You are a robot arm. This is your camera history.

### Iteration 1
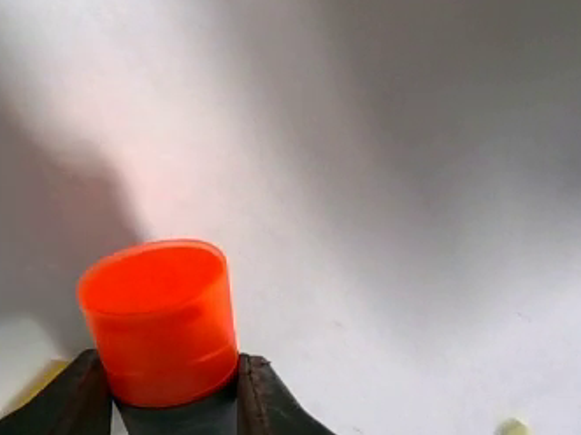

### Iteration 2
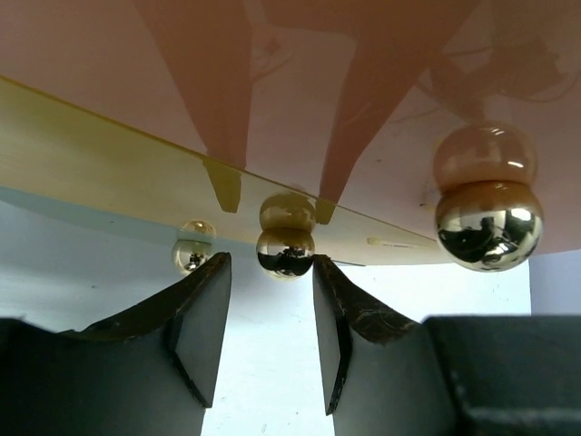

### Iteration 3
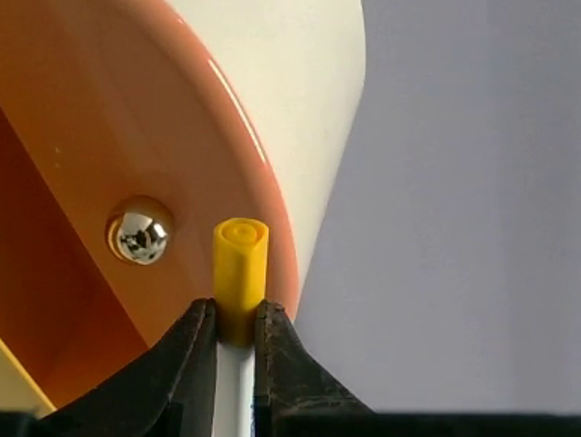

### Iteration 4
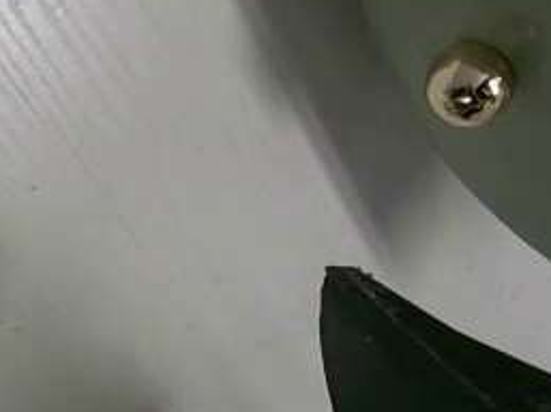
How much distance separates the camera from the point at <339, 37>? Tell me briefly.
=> Approximately 29.0 cm.
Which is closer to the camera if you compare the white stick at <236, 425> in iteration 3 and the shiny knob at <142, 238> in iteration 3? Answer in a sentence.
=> It's the white stick.
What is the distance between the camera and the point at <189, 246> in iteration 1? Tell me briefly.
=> About 13.5 cm.
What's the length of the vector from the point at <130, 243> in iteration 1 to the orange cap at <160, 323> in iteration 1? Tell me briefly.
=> Roughly 4.4 cm.
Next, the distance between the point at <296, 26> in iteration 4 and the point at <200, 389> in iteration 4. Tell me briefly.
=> About 12.7 cm, straight-line.
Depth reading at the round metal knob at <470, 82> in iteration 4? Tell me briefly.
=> Looks like 23.6 cm.
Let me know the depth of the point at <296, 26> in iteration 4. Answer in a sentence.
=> It's about 27.6 cm away.
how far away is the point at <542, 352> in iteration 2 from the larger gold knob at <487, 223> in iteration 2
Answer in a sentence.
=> My estimate is 5.1 cm.
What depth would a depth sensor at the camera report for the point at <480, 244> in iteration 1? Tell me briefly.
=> Around 22.9 cm.
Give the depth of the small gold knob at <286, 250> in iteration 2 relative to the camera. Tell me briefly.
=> About 12.8 cm from the camera.
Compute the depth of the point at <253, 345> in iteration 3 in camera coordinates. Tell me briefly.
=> Close to 14.2 cm.
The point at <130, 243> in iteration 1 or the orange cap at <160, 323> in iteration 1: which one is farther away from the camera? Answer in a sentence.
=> The point at <130, 243> in iteration 1 sits farther back.
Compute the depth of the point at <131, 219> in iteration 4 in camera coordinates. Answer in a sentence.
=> I'd estimate 25.2 cm.
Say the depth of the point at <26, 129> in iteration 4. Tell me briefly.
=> Depth: 21.9 cm.
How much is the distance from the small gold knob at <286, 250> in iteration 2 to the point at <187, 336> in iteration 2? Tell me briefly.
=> Somewhere around 5.3 cm.
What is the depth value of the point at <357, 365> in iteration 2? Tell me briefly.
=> About 5.8 cm.
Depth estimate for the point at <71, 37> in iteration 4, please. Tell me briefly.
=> 22.0 cm or so.
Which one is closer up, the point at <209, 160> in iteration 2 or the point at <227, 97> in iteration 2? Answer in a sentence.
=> I'd say the point at <227, 97> in iteration 2.
